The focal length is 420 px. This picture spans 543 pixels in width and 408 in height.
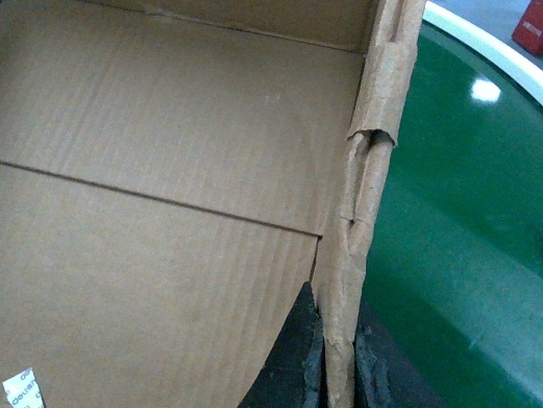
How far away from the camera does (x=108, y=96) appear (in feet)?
1.01

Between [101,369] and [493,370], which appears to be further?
[493,370]

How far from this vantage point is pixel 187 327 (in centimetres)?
25.8

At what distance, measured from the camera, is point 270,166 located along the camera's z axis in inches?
11.44

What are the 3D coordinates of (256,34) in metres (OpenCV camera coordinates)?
(-0.011, -0.130, 0.322)

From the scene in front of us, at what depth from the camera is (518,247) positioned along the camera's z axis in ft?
2.00

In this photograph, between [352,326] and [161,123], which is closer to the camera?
[352,326]

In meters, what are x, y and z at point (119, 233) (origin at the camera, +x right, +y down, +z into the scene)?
(-0.098, 0.019, 0.275)

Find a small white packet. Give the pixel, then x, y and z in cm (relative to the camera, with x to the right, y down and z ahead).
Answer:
(22, 397), at (-14.4, 11.2, 25.0)

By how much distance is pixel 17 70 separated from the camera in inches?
12.44

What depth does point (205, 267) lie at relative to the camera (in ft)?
0.88

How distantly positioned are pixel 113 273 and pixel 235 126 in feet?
0.42

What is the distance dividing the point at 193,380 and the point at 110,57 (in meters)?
0.24

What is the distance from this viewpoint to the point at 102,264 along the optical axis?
26.9cm

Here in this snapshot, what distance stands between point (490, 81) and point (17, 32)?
0.99 metres

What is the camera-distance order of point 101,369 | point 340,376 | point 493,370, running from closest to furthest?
point 340,376 < point 101,369 < point 493,370

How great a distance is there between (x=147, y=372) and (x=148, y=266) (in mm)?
62

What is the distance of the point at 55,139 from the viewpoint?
297 millimetres
